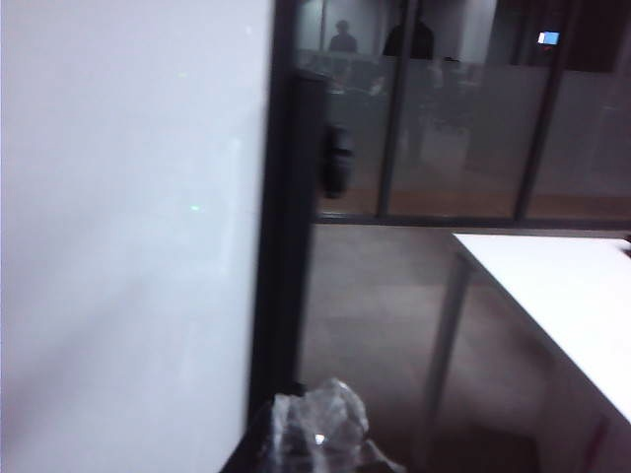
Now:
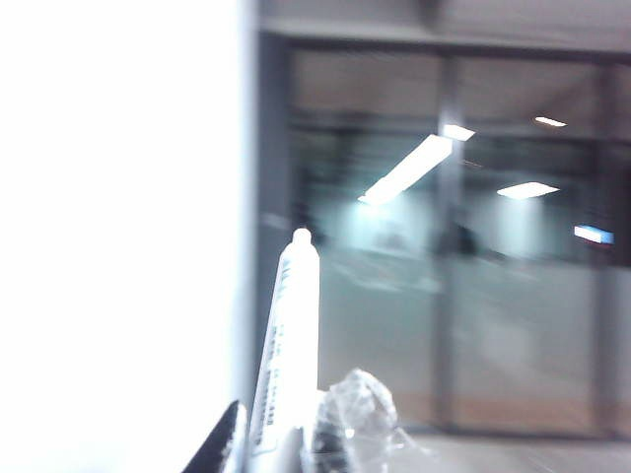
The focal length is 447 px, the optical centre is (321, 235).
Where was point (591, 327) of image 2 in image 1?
[530, 128]
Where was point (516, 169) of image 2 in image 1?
out of view
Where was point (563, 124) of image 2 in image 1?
out of view
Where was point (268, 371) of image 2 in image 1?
moved
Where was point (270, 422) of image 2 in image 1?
moved
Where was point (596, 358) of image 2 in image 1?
[530, 157]
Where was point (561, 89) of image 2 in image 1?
out of view
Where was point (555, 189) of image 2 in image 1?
out of view
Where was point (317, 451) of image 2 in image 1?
on the gripper
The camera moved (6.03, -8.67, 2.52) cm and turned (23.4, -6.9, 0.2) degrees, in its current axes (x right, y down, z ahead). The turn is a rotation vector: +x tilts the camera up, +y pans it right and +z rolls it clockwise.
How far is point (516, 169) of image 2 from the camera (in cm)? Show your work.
Same point in image 1: out of view, so can't triangulate
Depth by eye ≈ 296.0 cm
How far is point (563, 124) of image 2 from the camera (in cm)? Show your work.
Same point in image 1: out of view, so can't triangulate
Depth by eye ≈ 289.0 cm
